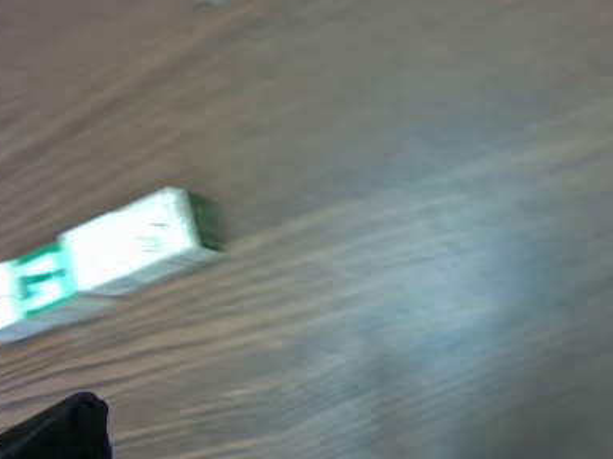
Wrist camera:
How far do the arm's fingertips sit from the cube seen at 155,238?
1. 849 mm
2. 289 mm
3. 496 mm
4. 169 mm
-> 4.
